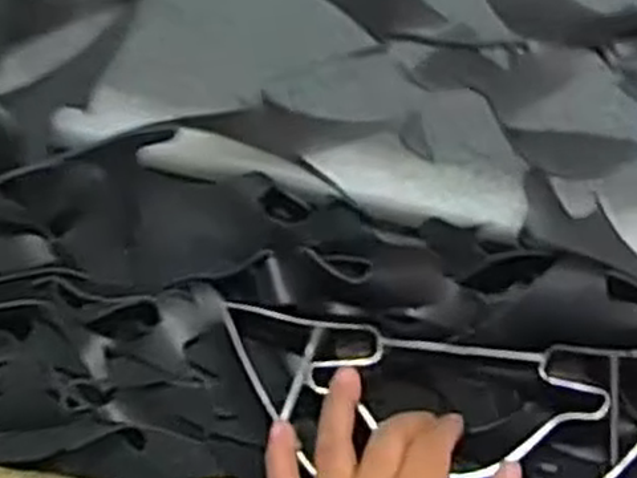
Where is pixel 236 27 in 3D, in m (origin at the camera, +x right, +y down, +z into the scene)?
(-0.047, -0.126, 0.608)

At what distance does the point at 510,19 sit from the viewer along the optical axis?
58.6cm

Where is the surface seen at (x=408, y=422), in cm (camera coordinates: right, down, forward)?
(4.6, 9.5, 48.7)

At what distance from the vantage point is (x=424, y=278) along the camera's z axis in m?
0.55

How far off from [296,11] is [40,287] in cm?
22.1

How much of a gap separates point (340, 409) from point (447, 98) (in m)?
0.20

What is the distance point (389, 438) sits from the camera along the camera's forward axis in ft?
1.57

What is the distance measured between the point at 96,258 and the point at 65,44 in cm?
13.7

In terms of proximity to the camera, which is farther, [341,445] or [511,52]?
[511,52]

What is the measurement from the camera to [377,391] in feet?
1.80

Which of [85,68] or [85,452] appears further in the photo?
[85,68]

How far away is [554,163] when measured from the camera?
0.55 m

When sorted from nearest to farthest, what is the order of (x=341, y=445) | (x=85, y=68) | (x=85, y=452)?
(x=341, y=445), (x=85, y=452), (x=85, y=68)

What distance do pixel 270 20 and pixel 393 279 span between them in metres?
0.18

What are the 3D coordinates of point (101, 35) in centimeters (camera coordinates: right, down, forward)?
(-12.9, -12.2, 62.5)

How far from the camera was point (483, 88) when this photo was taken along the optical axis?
576 mm

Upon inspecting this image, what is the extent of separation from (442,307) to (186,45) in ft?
0.73

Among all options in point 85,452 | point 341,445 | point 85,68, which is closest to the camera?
point 341,445

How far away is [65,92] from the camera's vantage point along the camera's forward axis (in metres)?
0.61

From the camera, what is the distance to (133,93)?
60.4cm

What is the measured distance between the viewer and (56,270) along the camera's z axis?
0.58 meters

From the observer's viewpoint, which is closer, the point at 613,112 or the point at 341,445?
the point at 341,445

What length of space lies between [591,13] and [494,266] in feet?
0.54
